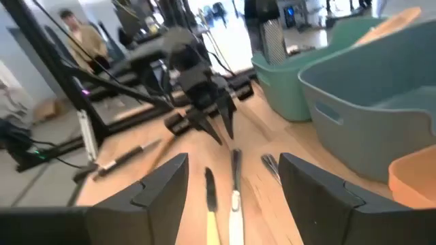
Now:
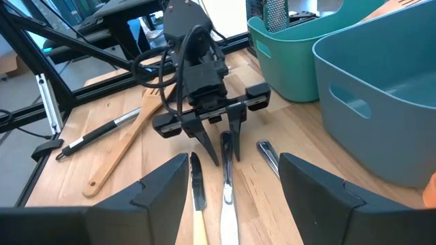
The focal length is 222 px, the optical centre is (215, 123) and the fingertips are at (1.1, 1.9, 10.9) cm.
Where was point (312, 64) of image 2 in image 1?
[300, 88]
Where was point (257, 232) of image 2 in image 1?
[260, 228]
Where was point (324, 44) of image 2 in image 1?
[309, 71]
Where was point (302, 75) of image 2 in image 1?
[296, 97]
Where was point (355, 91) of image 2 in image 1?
[331, 104]
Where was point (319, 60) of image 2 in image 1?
[302, 83]
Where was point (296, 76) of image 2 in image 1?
[291, 99]
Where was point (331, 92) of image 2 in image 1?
[316, 108]
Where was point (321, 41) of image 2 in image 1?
[306, 69]
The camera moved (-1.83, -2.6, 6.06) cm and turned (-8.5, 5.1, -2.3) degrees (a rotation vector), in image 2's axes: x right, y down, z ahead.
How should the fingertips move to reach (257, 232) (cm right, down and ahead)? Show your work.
Same point in image 1: (260, 228)
Lens distortion: small
With the camera's turn undone = (260, 228) rotated by (8.5, -5.1, 2.3) degrees = (234, 190)
Disparity in y = 190 - 232 = -42 px
Pixels from centre = 190 - 123 = 67 px
Depth = (focal length · move down - pixels from centre · move ahead) / disparity = (222 · (-2.6) - 67 · 6.06) / (-42) = (-577.2 - 406.02) / (-42) = -983.22 / (-42) = 23.4 cm
Right of the camera = (x - centre x) · depth / focal length = (257 - 215) · 23.4 / 222 = 4.4 cm
Down from the camera = (y - centre y) · depth / focal length = (232 - 123) · 23.4 / 222 = 11.5 cm
From the fingertips = (right, down, depth) - fingertips = (4.4, 11.5, 23.4) - (1.1, 1.9, 10.9) = (3.3, 9.6, 12.5) cm
Between the fingers? no
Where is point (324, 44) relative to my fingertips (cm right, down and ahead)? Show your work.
Same point in image 1: (309, 71)
Lens distortion: small
With the camera's turn undone = (309, 71) rotated by (8.5, -5.1, 2.3) degrees = (293, 41)
Disparity in x = 293 - 324 = -31 px
Pixels from centre = 293 - 215 = 78 px
Depth = (focal length · move right - pixels from centre · move ahead) / disparity = (222 · (-1.83) - 78 · 6.06) / (-31) = (-406.26 - 472.68) / (-31) = -878.94 / (-31) = 28.4 cm
Right of the camera ≈ 14.1 cm
Down from the camera ≈ -10.2 cm
From the fingertips = (right, down, depth) - fingertips = (14.1, -10.2, 28.4) - (1.1, 1.9, 10.9) = (13.0, -12.1, 17.5) cm
Between the fingers? no
